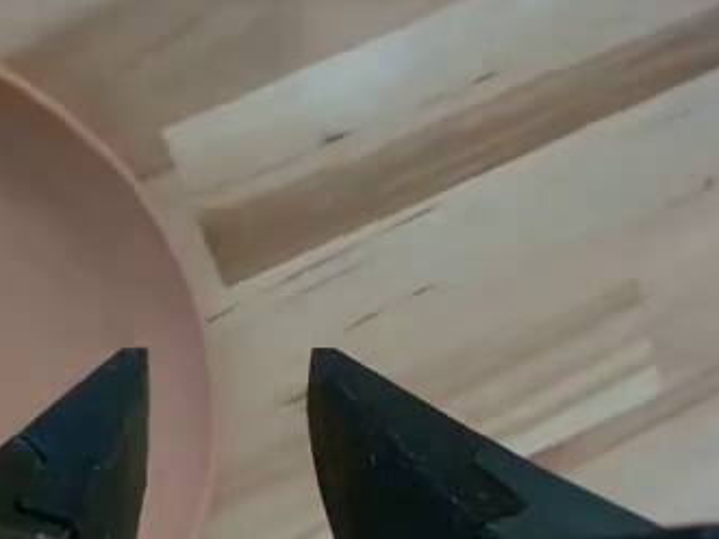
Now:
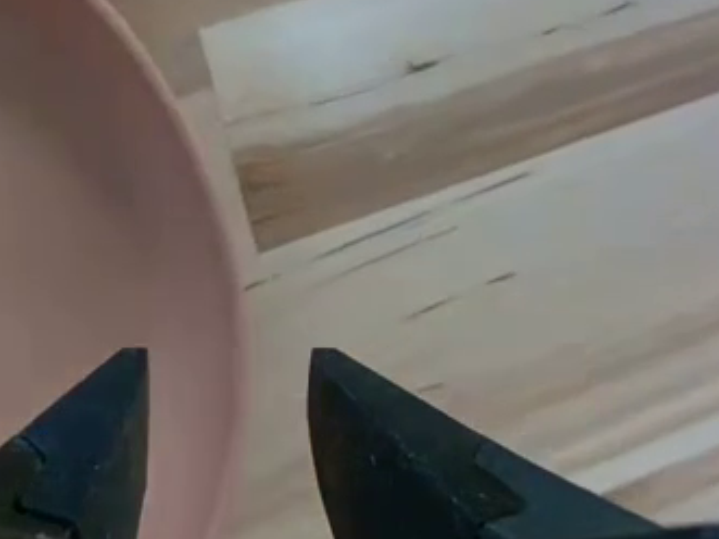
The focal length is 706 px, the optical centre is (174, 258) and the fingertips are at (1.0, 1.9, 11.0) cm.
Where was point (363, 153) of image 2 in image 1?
[299, 206]
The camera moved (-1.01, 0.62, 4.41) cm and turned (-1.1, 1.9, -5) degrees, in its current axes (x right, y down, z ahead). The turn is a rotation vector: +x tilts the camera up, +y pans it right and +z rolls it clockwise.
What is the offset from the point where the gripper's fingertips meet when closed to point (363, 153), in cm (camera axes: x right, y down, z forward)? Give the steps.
Same point in image 1: (299, 206)
Lens distortion: small
Without the rotation = (299, 206) rotated by (1.1, -1.9, 5) degrees = (280, 203)
Shift in x = 280 - 363 = -83 px
Pixels from centre = 280 - 174 = 106 px
Depth = (focal length · move right - pixels from centre · move ahead) / shift = (706 · (-1.01) - 106 · 4.41) / (-83) = (-713.06 - 467.46) / (-83) = -1180.52 / (-83) = 14.2 cm
Right of the camera = (x - centre x) · depth / focal length = (363 - 174) · 14.2 / 706 = 3.8 cm
Down from the camera = (y - centre y) · depth / focal length = (153 - 258) · 14.2 / 706 = -2.1 cm
From the fingertips = (right, down, depth) - fingertips = (3.8, -2.1, 14.2) - (1.0, 1.9, 11.0) = (2.8, -4.0, 3.2) cm
Is that point where the fingertips would close? no
